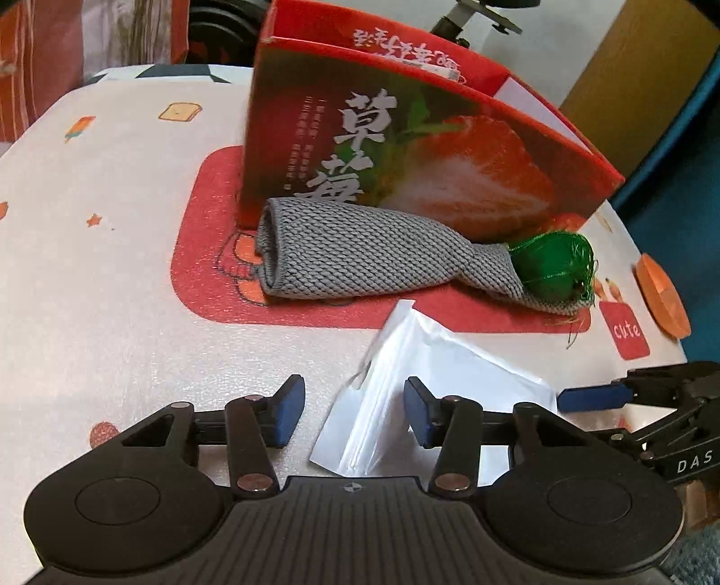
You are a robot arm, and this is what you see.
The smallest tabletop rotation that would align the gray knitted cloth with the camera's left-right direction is 8°.
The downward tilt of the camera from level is 51°.
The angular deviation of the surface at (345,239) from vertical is 63°.
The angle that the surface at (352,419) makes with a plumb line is 84°.
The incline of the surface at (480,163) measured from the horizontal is 89°.
